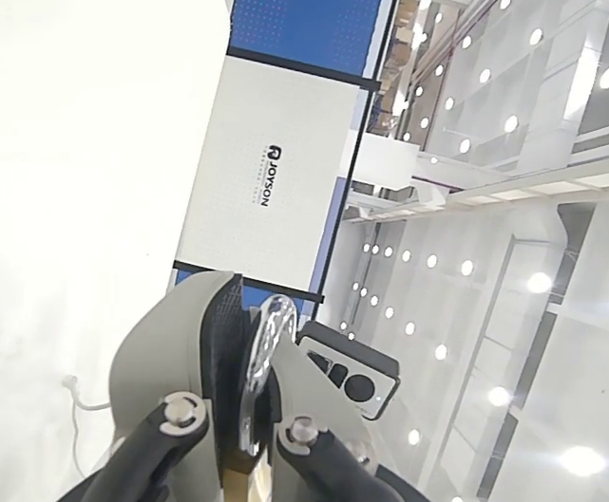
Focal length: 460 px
Q1. Which is closer to where the photo was taken from, the surface at column 433, row 67 or the surface at column 553, row 25?
A1. The surface at column 553, row 25.

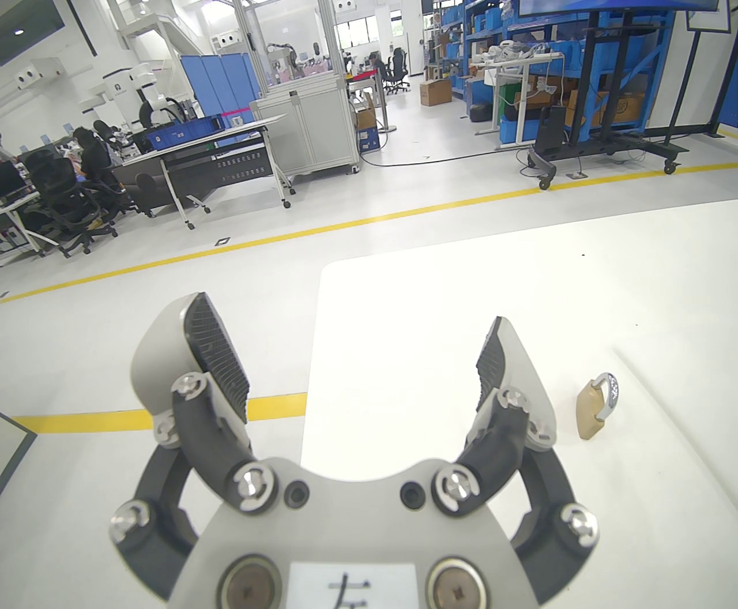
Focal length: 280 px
Q2. Which is closer to where the photo was taken from, the surface at column 441, row 46 or the surface at column 77, row 277?
A2. The surface at column 77, row 277.

